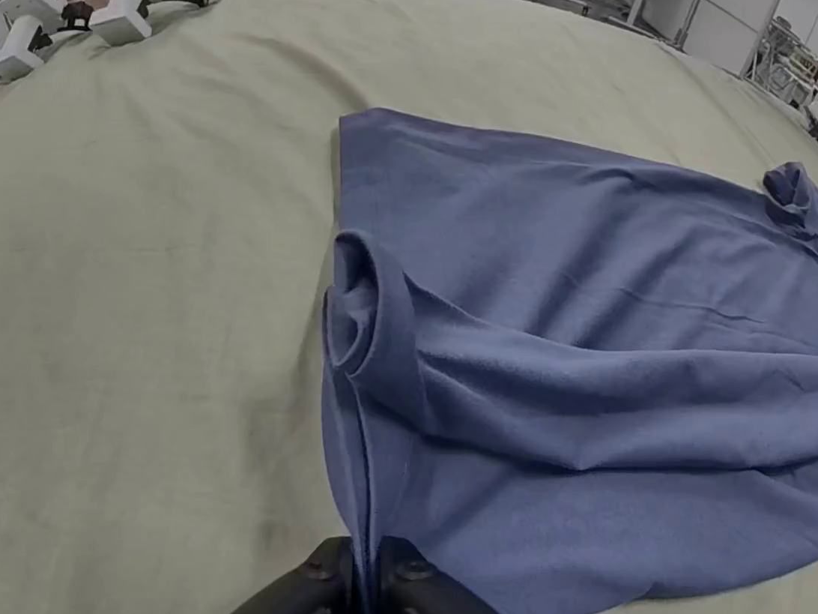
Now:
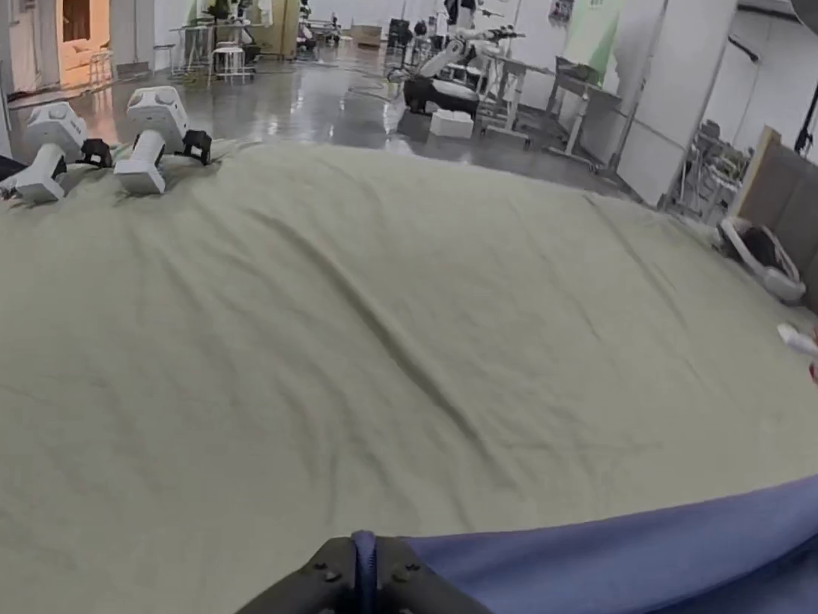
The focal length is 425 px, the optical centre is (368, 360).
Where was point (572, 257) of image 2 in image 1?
[652, 95]
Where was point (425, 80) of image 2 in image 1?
out of view
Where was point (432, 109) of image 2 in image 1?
out of view
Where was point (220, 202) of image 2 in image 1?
[209, 32]
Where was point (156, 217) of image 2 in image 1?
[132, 58]
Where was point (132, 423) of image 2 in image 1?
[44, 284]
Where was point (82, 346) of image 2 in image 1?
[15, 203]
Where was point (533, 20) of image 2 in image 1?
out of view
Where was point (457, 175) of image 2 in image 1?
[506, 4]
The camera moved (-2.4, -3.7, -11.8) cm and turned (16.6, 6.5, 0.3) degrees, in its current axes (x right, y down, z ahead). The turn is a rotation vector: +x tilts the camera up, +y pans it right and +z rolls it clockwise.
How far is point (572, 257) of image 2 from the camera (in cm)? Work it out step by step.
Same point in image 1: (652, 95)
Lens distortion: too large to triangulate
Depth ≈ 61.5 cm
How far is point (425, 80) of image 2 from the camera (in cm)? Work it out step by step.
Same point in image 1: out of view, so can't triangulate
Depth ≈ 335.5 cm
